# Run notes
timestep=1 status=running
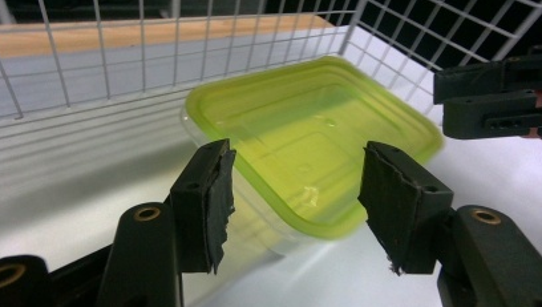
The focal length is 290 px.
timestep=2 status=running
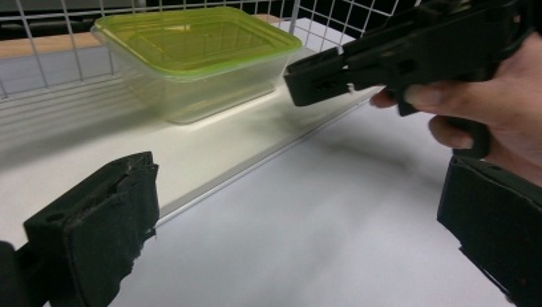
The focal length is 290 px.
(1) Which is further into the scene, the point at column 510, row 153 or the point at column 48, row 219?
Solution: the point at column 510, row 153
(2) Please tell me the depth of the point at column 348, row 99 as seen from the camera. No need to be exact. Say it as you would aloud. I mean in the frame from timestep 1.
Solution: twenty-three centimetres
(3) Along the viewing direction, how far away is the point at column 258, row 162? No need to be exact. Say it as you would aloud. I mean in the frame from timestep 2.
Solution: twenty-two centimetres
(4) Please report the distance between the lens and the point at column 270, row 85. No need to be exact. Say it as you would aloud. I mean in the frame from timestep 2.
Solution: twenty-nine centimetres
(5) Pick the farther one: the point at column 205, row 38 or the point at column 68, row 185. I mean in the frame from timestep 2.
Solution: the point at column 205, row 38
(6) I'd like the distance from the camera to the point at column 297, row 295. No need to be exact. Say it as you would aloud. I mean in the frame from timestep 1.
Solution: sixteen centimetres
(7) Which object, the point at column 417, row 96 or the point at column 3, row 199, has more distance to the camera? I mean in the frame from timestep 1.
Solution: the point at column 417, row 96
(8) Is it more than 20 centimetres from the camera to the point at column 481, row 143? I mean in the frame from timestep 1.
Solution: yep
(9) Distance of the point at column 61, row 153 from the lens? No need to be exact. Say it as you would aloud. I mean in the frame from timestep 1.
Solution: seventeen centimetres
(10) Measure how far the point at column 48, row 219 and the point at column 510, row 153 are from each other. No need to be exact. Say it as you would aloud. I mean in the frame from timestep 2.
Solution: twenty-five centimetres
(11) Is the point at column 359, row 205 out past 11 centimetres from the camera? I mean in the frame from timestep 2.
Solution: yep
